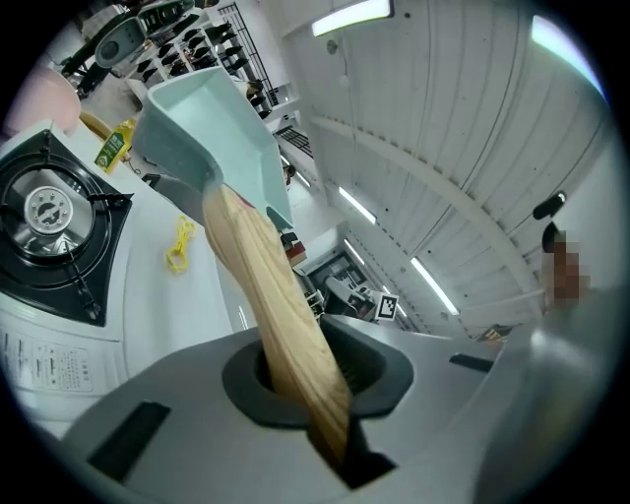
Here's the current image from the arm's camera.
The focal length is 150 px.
How much extra depth does the spot at pixel x=351, y=306 have over the spot at pixel x=305, y=379? A rough figure will do. Don't use digits.

Two hundred eighty-five millimetres.

Estimate how far from the lens the spot at pixel x=278, y=355 is. A rough figure will do. Don't use digits.

Fifty-five millimetres.

depth from camera for the spot at pixel x=279, y=363
A rough figure will do. Don't use digits.

Fifty-five millimetres.

